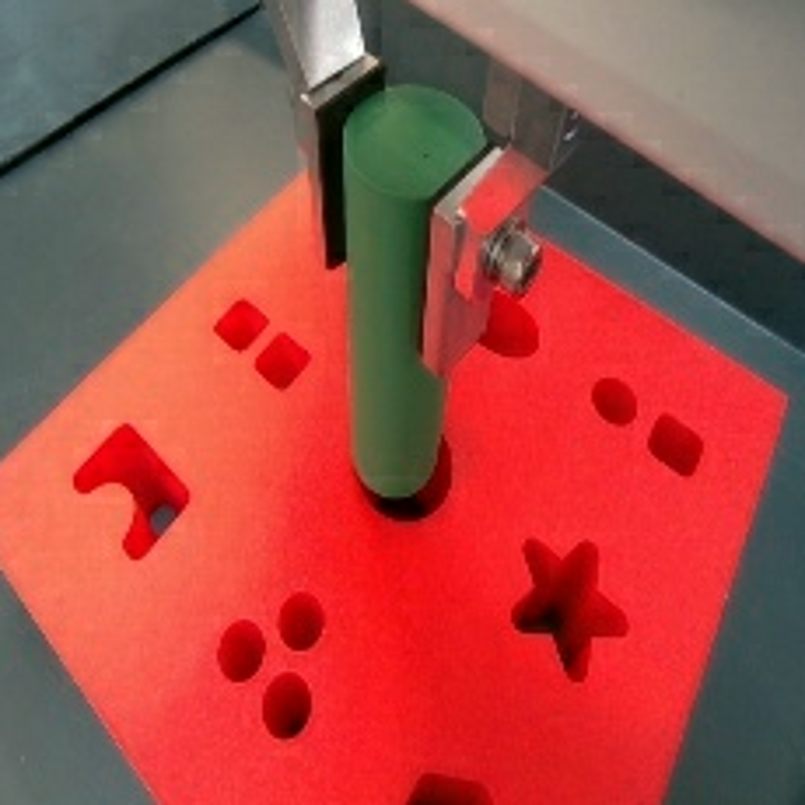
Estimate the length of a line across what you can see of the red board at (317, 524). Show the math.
Actual size ≈ 24.9 cm
Opposite edges: (32, 434), (709, 648)
Size in the image = √((709 - 32)² + (648 - 434)²) = 710 px
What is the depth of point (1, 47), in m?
0.36
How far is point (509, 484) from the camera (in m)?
0.20
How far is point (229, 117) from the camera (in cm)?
39.3
